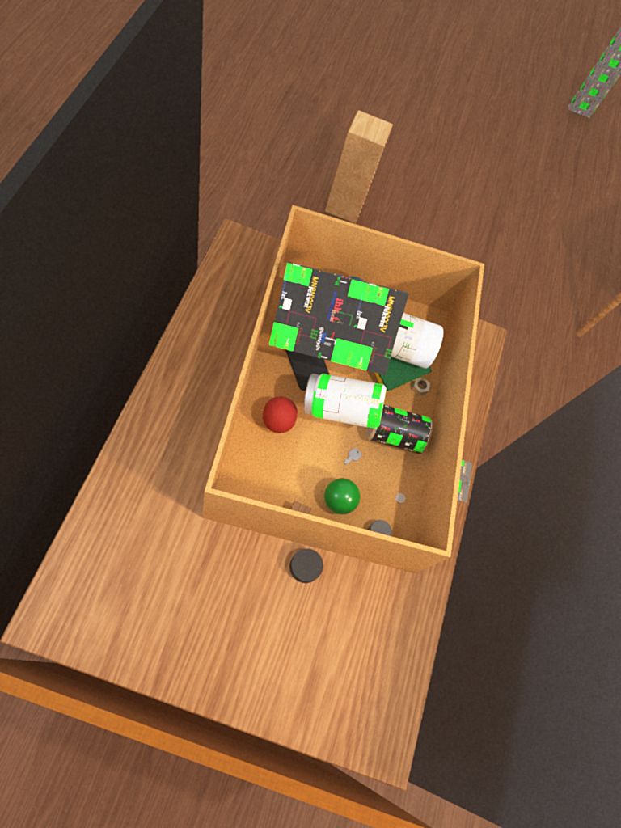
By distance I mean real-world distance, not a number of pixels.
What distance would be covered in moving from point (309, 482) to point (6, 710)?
1.147 metres

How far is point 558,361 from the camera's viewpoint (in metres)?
2.403

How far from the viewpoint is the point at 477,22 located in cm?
319.6

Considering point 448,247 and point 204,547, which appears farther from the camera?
point 448,247

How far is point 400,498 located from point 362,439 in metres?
0.137

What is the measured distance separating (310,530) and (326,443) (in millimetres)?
226

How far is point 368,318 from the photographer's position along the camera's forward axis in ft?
3.549

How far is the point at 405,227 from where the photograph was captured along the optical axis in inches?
99.71

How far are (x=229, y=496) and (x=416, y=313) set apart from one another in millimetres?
649

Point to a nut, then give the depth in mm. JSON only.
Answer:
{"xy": [424, 383], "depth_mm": 1254}

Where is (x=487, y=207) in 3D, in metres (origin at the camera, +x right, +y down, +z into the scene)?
(0.785, -0.918, 2.668)

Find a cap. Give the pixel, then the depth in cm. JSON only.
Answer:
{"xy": [306, 565], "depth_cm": 105.0}

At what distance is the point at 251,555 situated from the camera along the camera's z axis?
3.484 feet

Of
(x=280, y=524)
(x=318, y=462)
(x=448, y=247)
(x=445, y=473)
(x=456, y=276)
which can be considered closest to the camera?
(x=280, y=524)

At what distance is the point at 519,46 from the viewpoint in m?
3.179

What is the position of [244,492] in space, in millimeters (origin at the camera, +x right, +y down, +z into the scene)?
(-121, 143, 1102)

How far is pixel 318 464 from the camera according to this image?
45.25 inches

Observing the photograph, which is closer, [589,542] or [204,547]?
[204,547]

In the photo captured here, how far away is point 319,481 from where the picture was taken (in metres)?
1.137
